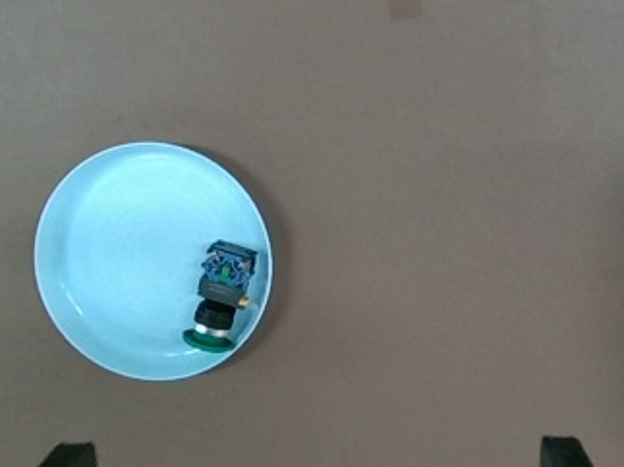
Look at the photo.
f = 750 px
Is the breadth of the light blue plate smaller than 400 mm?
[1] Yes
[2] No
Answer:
1
